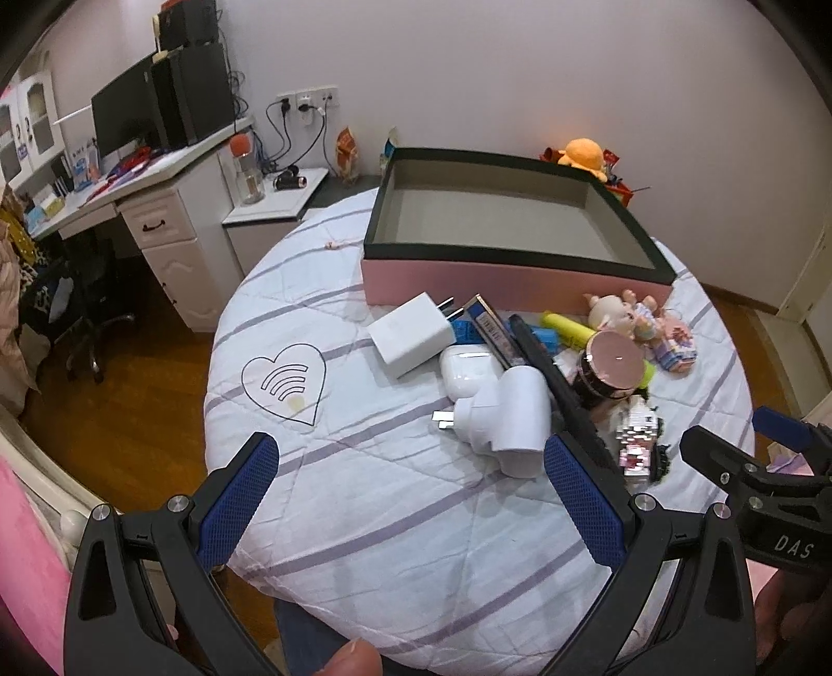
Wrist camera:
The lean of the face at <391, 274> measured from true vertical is 3°.
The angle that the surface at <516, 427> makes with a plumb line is 73°.
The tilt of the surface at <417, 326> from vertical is 74°.
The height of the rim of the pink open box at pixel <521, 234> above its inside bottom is 2.0 inches.
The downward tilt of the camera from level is 51°.
